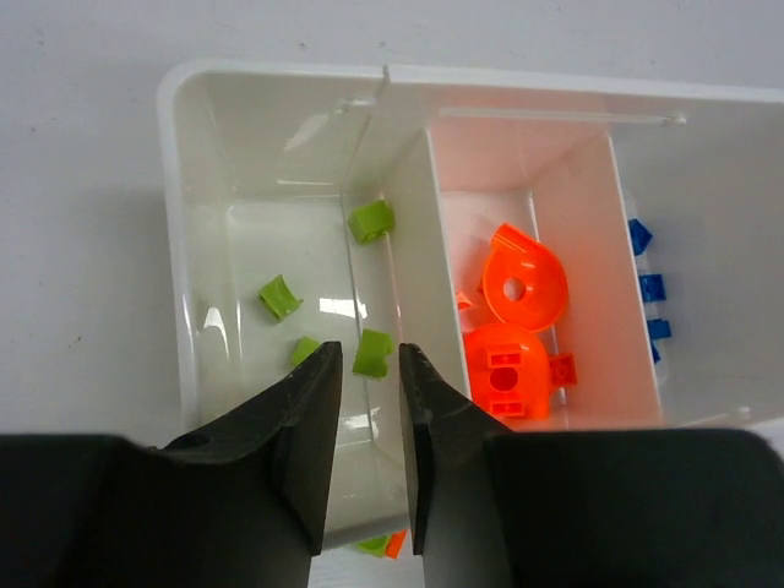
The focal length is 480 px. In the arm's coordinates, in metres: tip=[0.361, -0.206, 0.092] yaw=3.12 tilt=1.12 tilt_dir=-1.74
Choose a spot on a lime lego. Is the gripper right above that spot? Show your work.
Lime lego: pixel (374, 342)
Going straight down, the gripper lands at: (331, 369)
Gap right in the image ≈ 0.020 m
Gap up in the image ≈ 0.013 m
Image right, in the arm's axes = (cos(yaw), sin(yaw)) = (cos(3.12), sin(3.12)) = (-1.000, 0.022)
Image up, in the arm's axes = (-sin(yaw), cos(yaw)) = (-0.022, -1.000)
Move = gap right × image right + gap up × image up = 0.020 × (-1.000, 0.022) + 0.013 × (-0.022, -1.000) = (-0.020, -0.013) m
Goal = tip + move = (0.361, -0.206) + (-0.020, -0.013) = (0.341, -0.219) m
Length of the move = √((-0.020)² + (-0.013)²) = 0.024 m
Lined up (within 0.02 m)? 0.024 ≥ 0.02, so no
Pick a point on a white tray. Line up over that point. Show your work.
White tray: pixel (178, 245)
Going straight down, the gripper lands at: (331, 369)
Gap right in the image ≈ -0.059 m
Gap up in the image ≈ 0.028 m
Image right, in the arm's axes = (cos(yaw), sin(yaw)) = (cos(3.12), sin(3.12)) = (-1.000, 0.022)
Image up, in the arm's axes = (-sin(yaw), cos(yaw)) = (-0.022, -1.000)
Move = gap right × image right + gap up × image up = -0.059 × (-1.000, 0.022) + 0.028 × (-0.022, -1.000) = (0.058, -0.029) m
Goal = tip + move = (0.361, -0.206) + (0.058, -0.029) = (0.419, -0.235) m
Length of the move = √(0.058² + (-0.029)²) = 0.065 m
Lined up before the move (within 0.02 m)? 0.065 ≥ 0.02, so no
